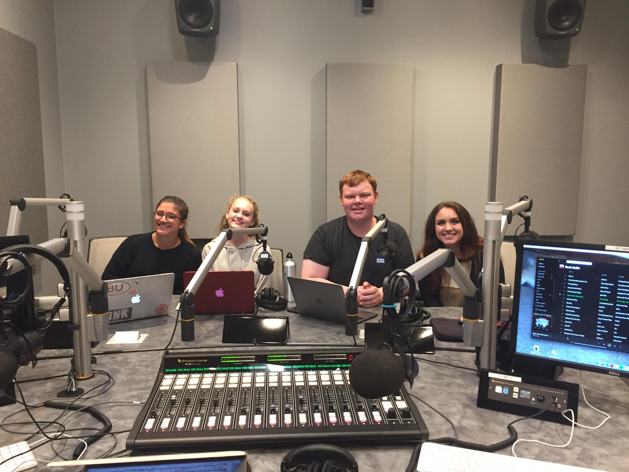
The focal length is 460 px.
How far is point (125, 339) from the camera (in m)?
1.73
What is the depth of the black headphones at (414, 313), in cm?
177.3
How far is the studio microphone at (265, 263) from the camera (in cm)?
194.4
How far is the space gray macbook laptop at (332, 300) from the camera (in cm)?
190.6
